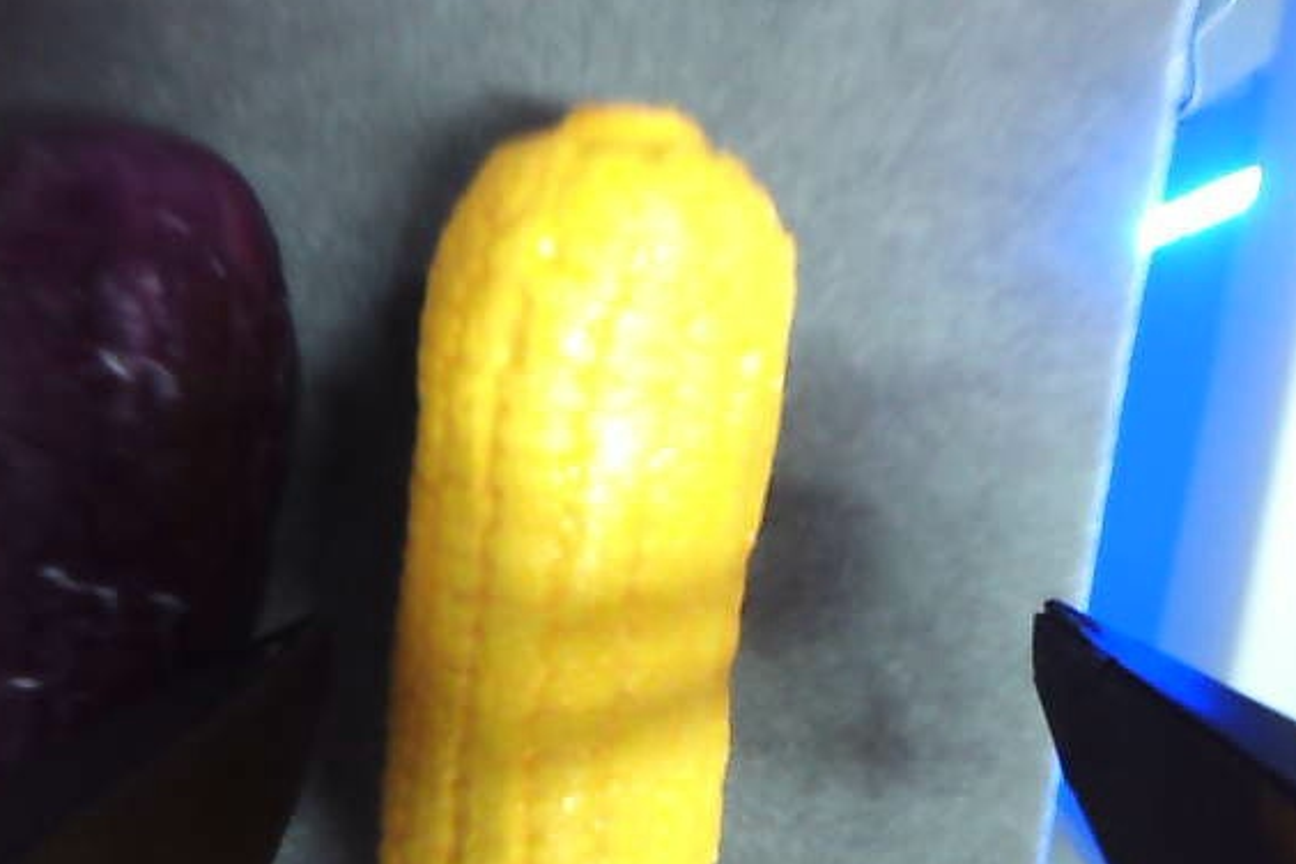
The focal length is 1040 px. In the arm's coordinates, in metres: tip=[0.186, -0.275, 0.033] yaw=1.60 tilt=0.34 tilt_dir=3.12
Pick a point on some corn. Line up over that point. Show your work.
Corn: at (580, 545)
Where the gripper would land: (685, 641)
Offset right in the picture ≈ -0.013 m
Offset up in the picture ≈ 0.015 m
Picture right, in the arm's axes = (cos(yaw), sin(yaw)) = (cos(1.60), sin(1.60)) = (-0.029, 1.000)
Picture up, in the arm's axes = (-sin(yaw), cos(yaw)) = (-1.000, -0.029)
Move = offset right × picture right + offset up × picture up = -0.013 × (-0.029, 1.000) + 0.015 × (-1.000, -0.029) = (-0.015, -0.013) m
Target = tip + move = (0.186, -0.275) + (-0.015, -0.013) = (0.171, -0.288) m
Length of the move = √((-0.015)² + (-0.013)²) = 0.01985 m
Lined up before the move (within 0.02 m)? 0.01985 < 0.02, so yes
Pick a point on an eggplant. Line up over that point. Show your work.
Eggplant: at (95, 456)
Where the gripper would land: (685, 641)
Offset right in the picture ≈ -0.067 m
Offset up in the picture ≈ 0.025 m
Picture right, in the arm's axes = (cos(yaw), sin(yaw)) = (cos(1.60), sin(1.60)) = (-0.029, 1.000)
Picture up, in the arm's axes = (-sin(yaw), cos(yaw)) = (-1.000, -0.029)
Move = offset right × picture right + offset up × picture up = -0.067 × (-0.029, 1.000) + 0.025 × (-1.000, -0.029) = (-0.023, -0.068) m
Target = tip + move = (0.186, -0.275) + (-0.023, -0.068) = (0.163, -0.343) m
Length of the move = √((-0.023)² + (-0.068)²) = 0.072 m
Lined up before the move (within 0.02 m)? 0.072 ≥ 0.02, so no
